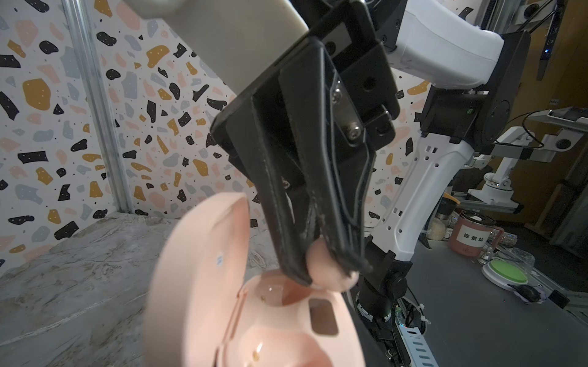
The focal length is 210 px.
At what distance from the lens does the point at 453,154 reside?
1.003ft

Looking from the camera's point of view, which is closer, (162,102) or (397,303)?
(397,303)

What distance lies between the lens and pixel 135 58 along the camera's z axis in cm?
57.3

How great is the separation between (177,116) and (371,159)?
2.225 ft

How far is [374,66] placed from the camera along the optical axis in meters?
0.102

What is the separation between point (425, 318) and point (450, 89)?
1.301 feet

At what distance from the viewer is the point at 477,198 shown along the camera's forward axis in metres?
1.018

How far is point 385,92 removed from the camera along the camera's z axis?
111mm

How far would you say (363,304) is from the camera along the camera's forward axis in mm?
404

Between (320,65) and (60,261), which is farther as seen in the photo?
(60,261)

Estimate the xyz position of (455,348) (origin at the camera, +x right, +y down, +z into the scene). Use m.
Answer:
(0.301, 0.263, 0.371)

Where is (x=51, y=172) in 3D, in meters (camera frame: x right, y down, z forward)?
(-0.600, -0.051, 0.514)

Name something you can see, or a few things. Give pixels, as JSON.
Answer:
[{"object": "pink charging case", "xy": [203, 269]}, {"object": "pale pink earbud", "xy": [323, 268]}]

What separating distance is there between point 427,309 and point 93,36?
41.09 inches

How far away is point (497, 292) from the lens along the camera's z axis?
0.502 m

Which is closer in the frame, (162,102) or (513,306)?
(513,306)

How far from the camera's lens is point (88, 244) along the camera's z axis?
52.6 cm

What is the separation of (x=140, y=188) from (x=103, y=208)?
114mm
